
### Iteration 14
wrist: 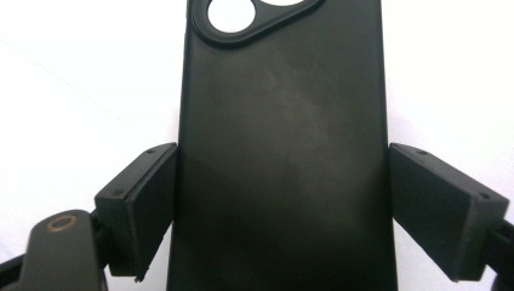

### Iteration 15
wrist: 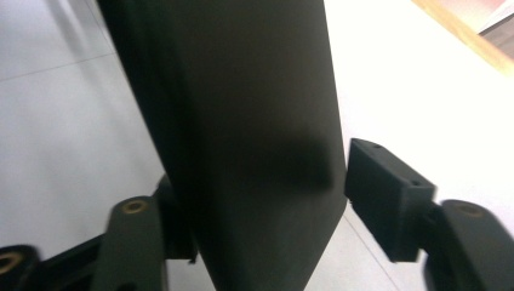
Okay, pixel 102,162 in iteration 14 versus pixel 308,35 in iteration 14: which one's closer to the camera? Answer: Pixel 308,35 in iteration 14
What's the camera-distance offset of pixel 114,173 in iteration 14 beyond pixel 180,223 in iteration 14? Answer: Approximately 2.9 inches
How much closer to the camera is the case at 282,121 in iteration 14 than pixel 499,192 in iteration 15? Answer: 6.0 inches
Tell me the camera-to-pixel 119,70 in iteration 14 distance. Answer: Approximately 6.9 inches
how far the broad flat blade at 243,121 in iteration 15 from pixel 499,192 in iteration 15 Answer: Approximately 11.2 inches
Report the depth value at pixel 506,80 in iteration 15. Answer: Approximately 12.7 inches
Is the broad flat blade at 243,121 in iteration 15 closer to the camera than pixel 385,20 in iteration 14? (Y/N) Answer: Y
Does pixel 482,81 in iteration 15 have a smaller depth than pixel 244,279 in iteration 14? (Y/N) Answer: N
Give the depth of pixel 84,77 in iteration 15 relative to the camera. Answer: Approximately 8.4 inches
